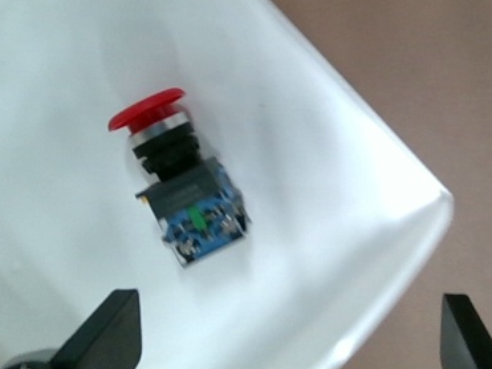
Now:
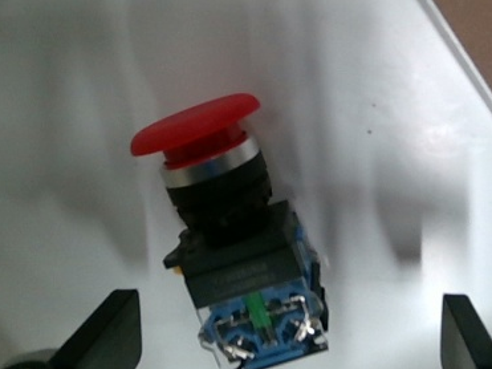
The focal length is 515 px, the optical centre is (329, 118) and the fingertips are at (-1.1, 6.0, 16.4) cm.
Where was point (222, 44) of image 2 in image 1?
[160, 61]
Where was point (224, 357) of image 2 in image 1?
[181, 255]
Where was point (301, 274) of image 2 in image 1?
[220, 190]
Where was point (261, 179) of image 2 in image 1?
[190, 135]
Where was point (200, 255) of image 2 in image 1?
[157, 187]
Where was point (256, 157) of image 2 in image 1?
[186, 123]
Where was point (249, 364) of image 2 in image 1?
[197, 254]
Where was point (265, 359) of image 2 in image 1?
[207, 250]
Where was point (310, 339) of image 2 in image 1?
[232, 233]
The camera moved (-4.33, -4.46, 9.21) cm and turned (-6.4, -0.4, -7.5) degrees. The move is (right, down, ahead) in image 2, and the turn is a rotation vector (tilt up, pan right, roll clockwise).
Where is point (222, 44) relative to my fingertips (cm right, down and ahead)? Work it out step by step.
Same point in image 1: (160, 61)
Lens distortion: small
With the camera's turn undone = (160, 61) rotated by (6.4, 0.4, 7.5) degrees = (173, -20)
Disparity in y = -20 − 44 = -64 px
Pixels from centre = -20 − 118 = -138 px
Depth = (focal length × move down − pixels from centre × move ahead) / disparity = (515 × (-4.46) − (-138) × 9.21) / (-64) = (-2296.9 − (-1270.98)) / (-64) = -1025.92 / (-64) = 16.0 cm
Right of the camera = (x − centre x) × depth / focal length = (222 − 329) × 16.0 / 515 = -3.3 cm
Down from the camera = (y − centre y) × depth / focal length = (44 − 118) × 16.0 / 515 = -2.3 cm
Offset = (right, down, depth) − fingertips = (-3.3, -2.3, 16.0) − (-1.1, 6.0, 16.4) = (-2.2, -8.3, -0.4) cm
Between the fingers? no
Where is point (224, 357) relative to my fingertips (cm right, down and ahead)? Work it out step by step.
Same point in image 1: (181, 255)
Lens distortion: small
With the camera's turn undone = (181, 255) rotated by (6.4, 0.4, 7.5) degrees = (175, 175)
Disparity in y = 175 − 357 = -182 px
Pixels from centre = 175 − 118 = 57 px
Depth = (focal length × move down − pixels from centre × move ahead) / disparity = (515 × (-4.46) − 57 × 9.21) / (-182) = (-2296.9 − 524.97) / (-182) = -2821.87 / (-182) = 15.5 cm
Right of the camera = (x − centre x) × depth / focal length = (224 − 329) × 15.5 / 515 = -3.2 cm
Down from the camera = (y − centre y) × depth / focal length = (357 − 118) × 15.5 / 515 = 7.2 cm
Offset = (right, down, depth) − fingertips = (-3.2, 7.2, 15.5) − (-1.1, 6.0, 16.4) = (-2.1, 1.2, -0.9) cm
Between the fingers? maybe
